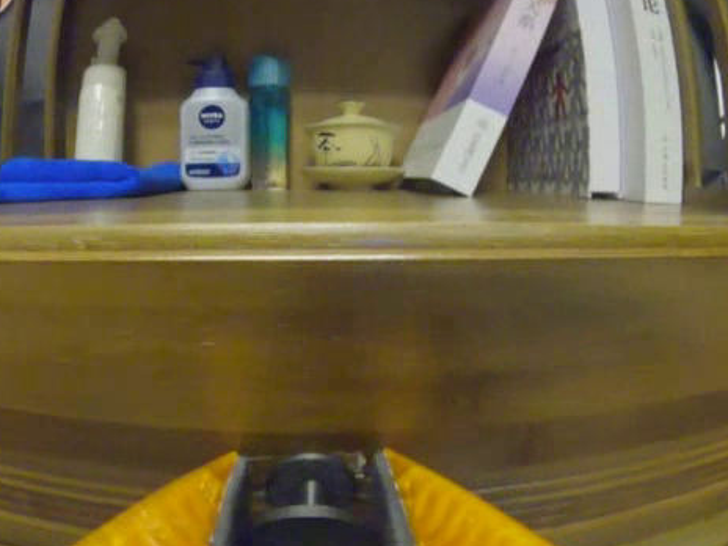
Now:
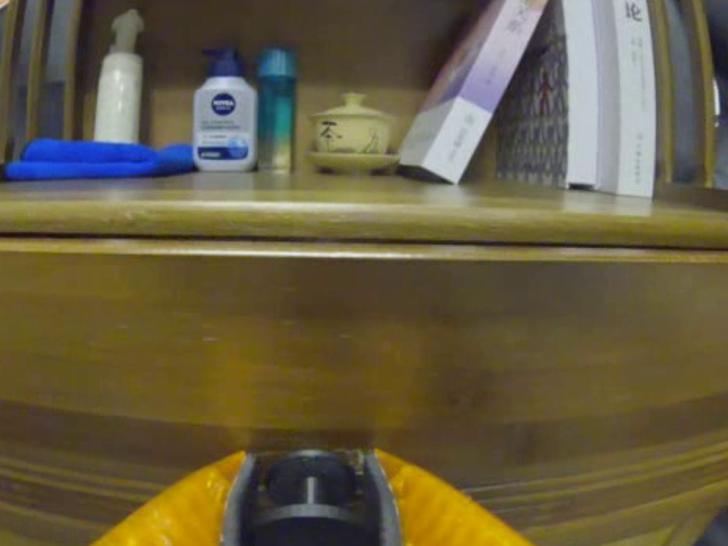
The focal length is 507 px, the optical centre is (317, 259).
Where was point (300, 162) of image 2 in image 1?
[297, 177]
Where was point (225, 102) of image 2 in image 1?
[213, 115]
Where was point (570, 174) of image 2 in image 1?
[592, 182]
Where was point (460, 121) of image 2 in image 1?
[472, 126]
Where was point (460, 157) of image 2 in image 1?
[473, 166]
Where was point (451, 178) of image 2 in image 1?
[463, 189]
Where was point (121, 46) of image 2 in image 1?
[103, 58]
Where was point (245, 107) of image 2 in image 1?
[236, 119]
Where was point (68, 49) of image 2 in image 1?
[47, 64]
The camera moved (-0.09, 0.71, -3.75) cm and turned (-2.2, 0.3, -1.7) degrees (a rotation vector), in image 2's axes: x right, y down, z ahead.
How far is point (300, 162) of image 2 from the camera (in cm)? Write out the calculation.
Same point in image 1: (297, 177)
Lens distortion: too large to triangulate
Depth by eye ≈ 49.7 cm
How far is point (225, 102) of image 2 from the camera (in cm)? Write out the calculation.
Same point in image 1: (213, 115)
Lens distortion: too large to triangulate
Depth by eye ≈ 44.9 cm
